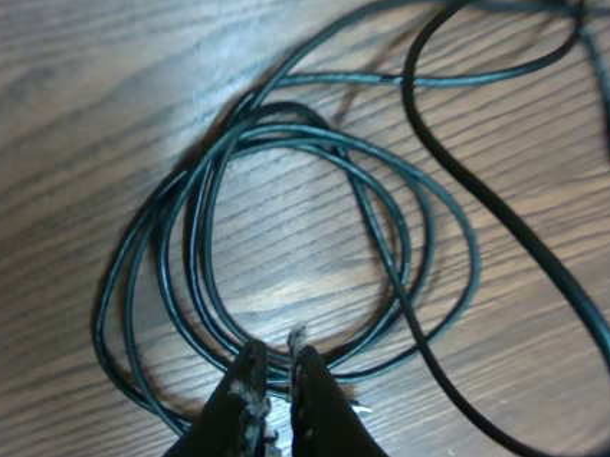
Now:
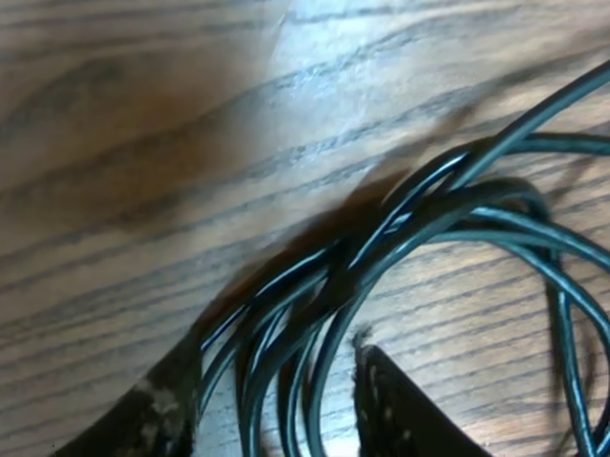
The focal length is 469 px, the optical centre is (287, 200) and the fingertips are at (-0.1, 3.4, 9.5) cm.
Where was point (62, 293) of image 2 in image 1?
[33, 217]
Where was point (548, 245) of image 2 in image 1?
[334, 144]
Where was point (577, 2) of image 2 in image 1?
[320, 1]
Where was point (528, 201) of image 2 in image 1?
[308, 117]
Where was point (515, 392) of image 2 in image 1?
[345, 252]
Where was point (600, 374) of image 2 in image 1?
[396, 235]
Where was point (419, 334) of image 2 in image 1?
[271, 218]
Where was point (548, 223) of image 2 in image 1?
[331, 131]
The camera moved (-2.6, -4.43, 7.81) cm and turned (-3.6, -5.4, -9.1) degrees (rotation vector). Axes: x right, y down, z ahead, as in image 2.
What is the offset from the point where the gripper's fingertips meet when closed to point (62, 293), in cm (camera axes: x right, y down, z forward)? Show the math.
Match in image 1: (33, 217)
Lens distortion: small
Corrected for the turn = (33, 217) rotated by (3.6, 5.4, 9.1) degrees = (90, 152)
Parallax in y = 152 - 293 = -141 px
Pixels from centre = 152 - 200 = -48 px
Depth = (focal length * move down - pixels from centre * move ahead) / parallax = (469 * (-4.43) - (-48) * 7.81) / (-141) = (-2077.67 - (-374.88)) / (-141) = -1702.79 / (-141) = 12.1 cm
Right of the camera = (x - centre x) * depth / focal length = (62 - 287) * 12.1 / 469 = -5.8 cm
Down from the camera = (y - centre y) * depth / focal length = (293 - 200) * 12.1 / 469 = 2.4 cm
From the fingertips = (right, down, depth) - fingertips = (-5.8, 2.4, 12.1) - (-0.1, 3.4, 9.5) = (-5.7, -1.0, 2.6) cm
Between the fingers? no
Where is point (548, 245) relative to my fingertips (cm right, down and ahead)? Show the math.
Match in image 1: (334, 144)
Lens distortion: small
Corrected for the turn = (334, 144) rotated by (3.6, 5.4, 9.1) degrees = (391, 125)
Parallax in x = 391 - 548 = -157 px
Pixels from centre = 391 - 287 = 104 px
Depth = (focal length * move right - pixels from centre * move ahead) / parallax = (469 * (-2.6) - 104 * 7.81) / (-157) = (-1219.4 - 812.24) / (-157) = -2031.64 / (-157) = 12.9 cm
Right of the camera = (x - centre x) * depth / focal length = (548 - 287) * 12.9 / 469 = 7.2 cm
Down from the camera = (y - centre y) * depth / focal length = (245 - 200) * 12.9 / 469 = 1.2 cm
From the fingertips = (right, down, depth) - fingertips = (7.2, 1.2, 12.9) - (-0.1, 3.4, 9.5) = (7.3, -2.2, 3.4) cm
Between the fingers? no
